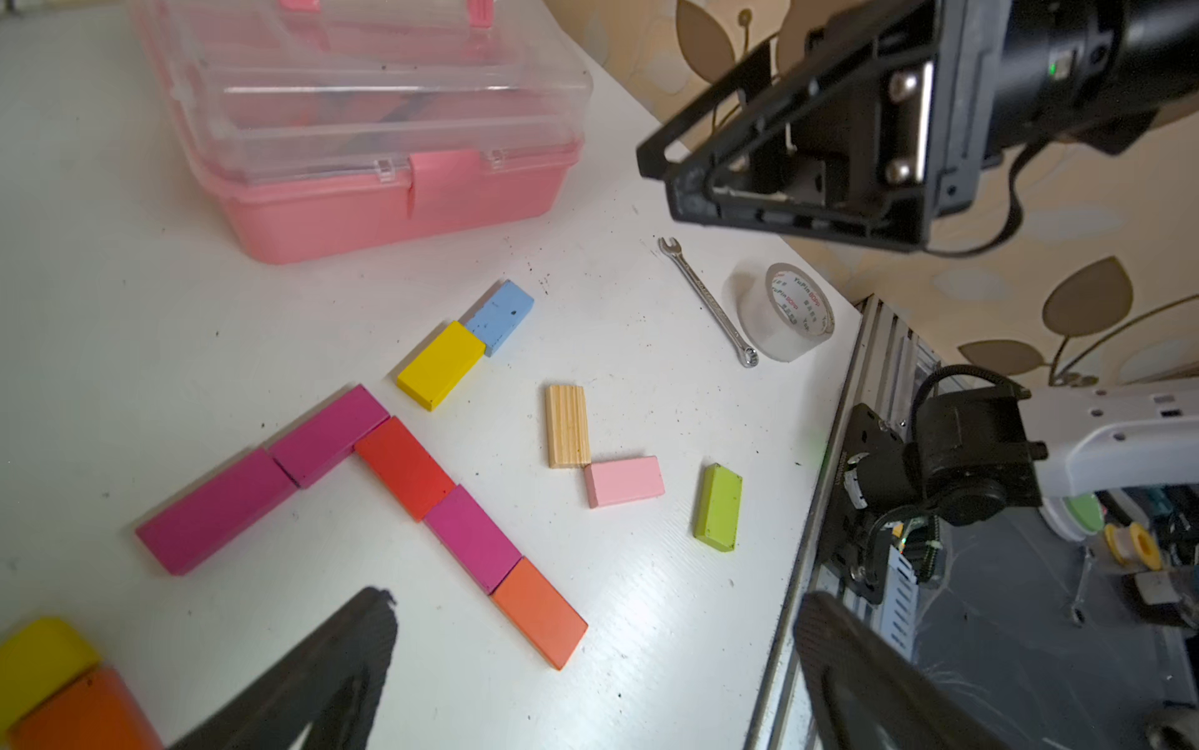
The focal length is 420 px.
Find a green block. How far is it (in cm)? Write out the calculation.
Location: (722, 482)
Edge pixels: (713, 546), (726, 469)
Size in the image = sqrt((726 - 713)**2 + (546 - 469)**2) = 78 px
Actual size ~ 6.1 cm
Depth = focal length * actual size / size in the image = 420 * 6.1 / 78 = 32.8 cm
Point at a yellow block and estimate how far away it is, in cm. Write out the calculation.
Location: (451, 355)
Edge pixels: (412, 397), (470, 332)
Size in the image = sqrt((470 - 412)**2 + (397 - 332)**2) = 87 px
Actual size ~ 6.0 cm
Depth = focal length * actual size / size in the image = 420 * 6.0 / 87 = 29.0 cm
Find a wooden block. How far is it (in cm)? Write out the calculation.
Location: (526, 597)
Edge pixels: (507, 577), (574, 650)
Size in the image = sqrt((574 - 507)**2 + (650 - 577)**2) = 99 px
Actual size ~ 5.9 cm
Depth = focal length * actual size / size in the image = 420 * 5.9 / 99 = 25.0 cm
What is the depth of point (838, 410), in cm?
47.6
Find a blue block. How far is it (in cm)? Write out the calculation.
Location: (501, 314)
Edge pixels: (478, 338), (526, 293)
Size in the image = sqrt((526 - 478)**2 + (338 - 293)**2) = 66 px
Actual size ~ 5.4 cm
Depth = focal length * actual size / size in the image = 420 * 5.4 / 66 = 34.4 cm
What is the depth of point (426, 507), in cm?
25.7
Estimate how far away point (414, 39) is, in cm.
25.6
